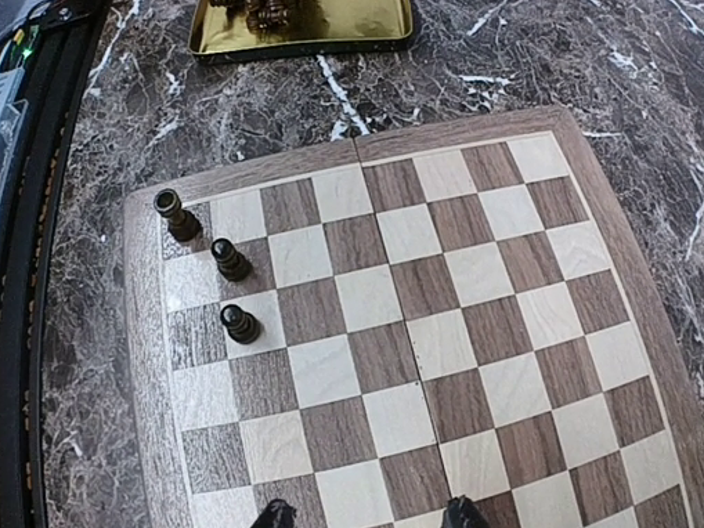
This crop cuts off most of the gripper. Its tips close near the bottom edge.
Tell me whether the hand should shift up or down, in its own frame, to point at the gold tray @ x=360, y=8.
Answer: The gripper should go up.
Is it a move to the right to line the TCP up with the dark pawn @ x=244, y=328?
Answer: Nope.
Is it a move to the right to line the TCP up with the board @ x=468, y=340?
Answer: Yep.
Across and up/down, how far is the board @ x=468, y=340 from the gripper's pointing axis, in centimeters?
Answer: Go 4.8 cm right and 3.6 cm down.
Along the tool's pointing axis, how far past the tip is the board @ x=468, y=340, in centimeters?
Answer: I'd say 12.9 cm.
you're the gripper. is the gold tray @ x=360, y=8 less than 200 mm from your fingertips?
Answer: Nope.
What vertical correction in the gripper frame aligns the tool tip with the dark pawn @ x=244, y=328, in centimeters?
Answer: Shift 2.5 cm down.
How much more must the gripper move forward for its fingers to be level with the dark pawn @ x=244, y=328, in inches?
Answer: 4.8 in forward.
